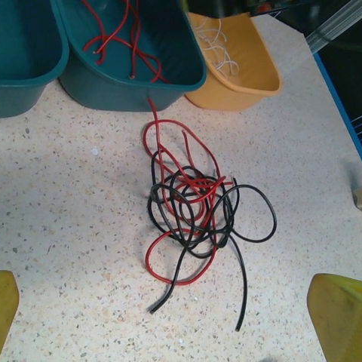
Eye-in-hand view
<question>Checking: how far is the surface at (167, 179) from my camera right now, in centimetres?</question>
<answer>32.0 centimetres</answer>
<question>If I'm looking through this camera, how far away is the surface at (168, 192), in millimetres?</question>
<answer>319 millimetres</answer>
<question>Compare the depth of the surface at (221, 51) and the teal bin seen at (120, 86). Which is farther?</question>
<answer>the surface at (221, 51)</answer>
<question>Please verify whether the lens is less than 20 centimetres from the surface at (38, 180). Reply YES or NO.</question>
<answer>NO</answer>
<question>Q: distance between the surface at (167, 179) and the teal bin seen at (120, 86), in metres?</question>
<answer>0.110 metres</answer>
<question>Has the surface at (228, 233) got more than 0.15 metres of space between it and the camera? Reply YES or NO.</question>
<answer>YES</answer>
